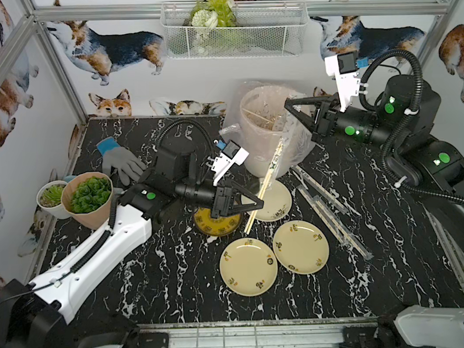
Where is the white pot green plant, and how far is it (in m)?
(49, 194), 0.895 m
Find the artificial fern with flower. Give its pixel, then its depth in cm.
(214, 23), 83.1 cm
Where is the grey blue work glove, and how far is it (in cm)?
(113, 156), 113.7 cm
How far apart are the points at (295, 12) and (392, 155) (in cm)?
60.5
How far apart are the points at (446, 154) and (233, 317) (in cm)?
60.9
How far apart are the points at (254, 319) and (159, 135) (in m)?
0.673
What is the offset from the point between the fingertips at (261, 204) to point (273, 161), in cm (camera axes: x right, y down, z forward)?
2.3, -8.6, -0.9
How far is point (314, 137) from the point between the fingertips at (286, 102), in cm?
9.4
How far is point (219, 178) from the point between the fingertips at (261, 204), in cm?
10.4
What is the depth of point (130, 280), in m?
0.859
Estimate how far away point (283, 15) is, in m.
0.945
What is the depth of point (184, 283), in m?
0.853
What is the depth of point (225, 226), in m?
0.951
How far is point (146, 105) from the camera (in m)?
1.258
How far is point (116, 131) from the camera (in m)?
1.204
